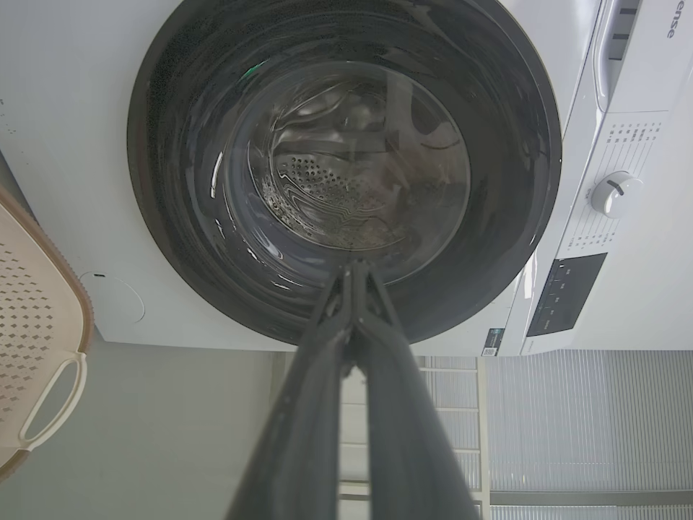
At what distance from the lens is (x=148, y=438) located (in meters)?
0.84

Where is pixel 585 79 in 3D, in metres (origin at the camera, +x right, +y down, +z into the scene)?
(0.254, -0.191, 0.353)

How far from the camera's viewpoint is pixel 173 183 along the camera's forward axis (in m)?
0.42

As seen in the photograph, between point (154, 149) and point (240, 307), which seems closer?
point (154, 149)

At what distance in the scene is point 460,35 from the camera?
32.0cm

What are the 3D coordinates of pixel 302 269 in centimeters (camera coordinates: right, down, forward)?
(-6.6, 1.3, 54.5)

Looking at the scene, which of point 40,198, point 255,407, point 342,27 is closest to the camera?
point 342,27

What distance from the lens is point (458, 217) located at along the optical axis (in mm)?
458

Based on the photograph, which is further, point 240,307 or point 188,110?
point 240,307

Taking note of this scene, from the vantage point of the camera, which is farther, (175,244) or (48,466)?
(48,466)

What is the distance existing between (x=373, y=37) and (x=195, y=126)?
0.698ft

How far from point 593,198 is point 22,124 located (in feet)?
2.38

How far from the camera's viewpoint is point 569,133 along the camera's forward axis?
1.269 ft

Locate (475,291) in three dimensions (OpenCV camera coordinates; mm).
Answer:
(174, 42, 475)

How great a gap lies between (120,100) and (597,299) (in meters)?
0.72

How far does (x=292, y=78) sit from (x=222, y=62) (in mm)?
78

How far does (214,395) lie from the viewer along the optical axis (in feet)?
3.77

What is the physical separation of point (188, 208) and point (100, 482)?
61.8 centimetres

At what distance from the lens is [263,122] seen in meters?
0.45

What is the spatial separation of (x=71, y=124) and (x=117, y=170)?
0.230 feet

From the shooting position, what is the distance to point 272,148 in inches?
18.99

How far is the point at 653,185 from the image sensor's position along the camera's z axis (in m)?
0.43

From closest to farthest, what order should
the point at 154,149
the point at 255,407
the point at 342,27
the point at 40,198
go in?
the point at 342,27 < the point at 154,149 < the point at 40,198 < the point at 255,407
